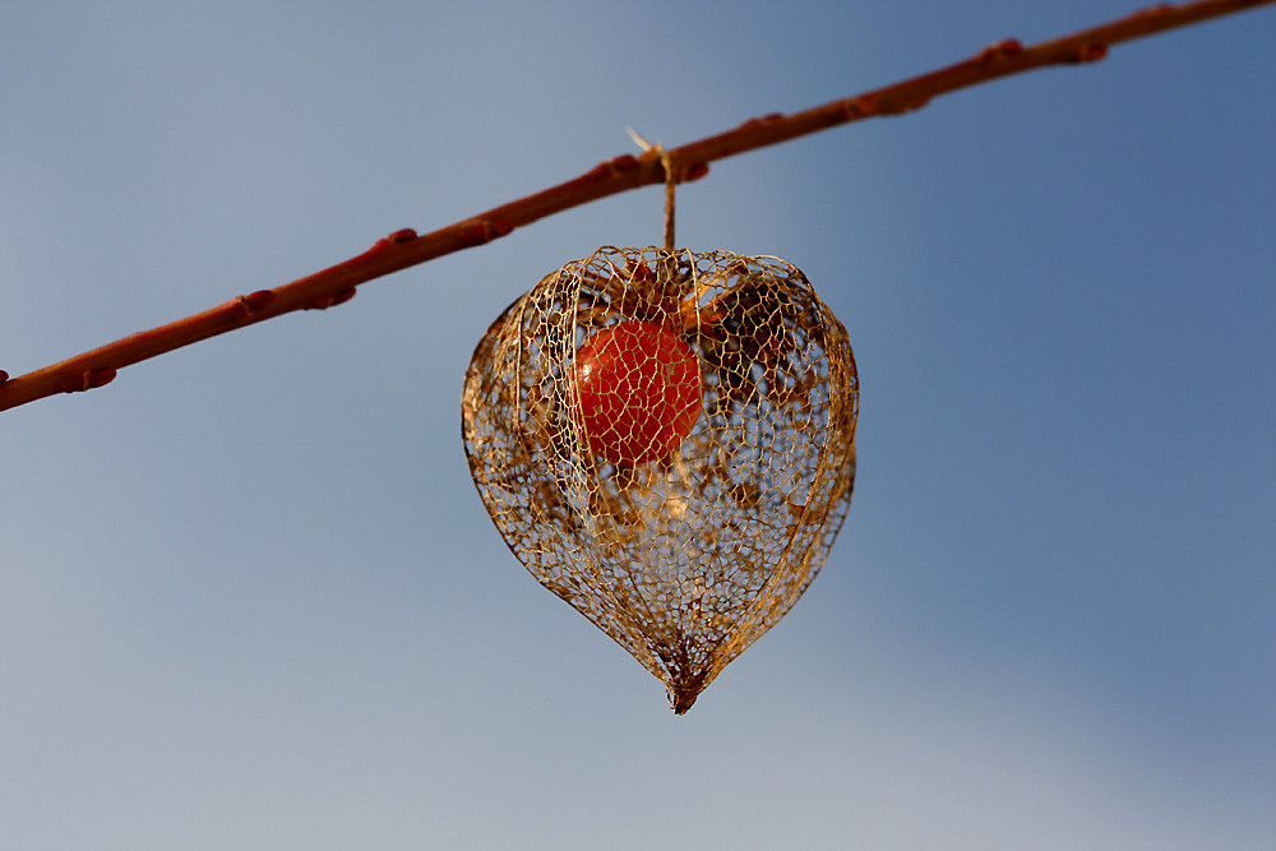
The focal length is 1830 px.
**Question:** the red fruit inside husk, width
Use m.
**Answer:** Approximately 0.012 m.

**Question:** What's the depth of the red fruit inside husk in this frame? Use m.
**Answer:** Approximately 0.178 m.

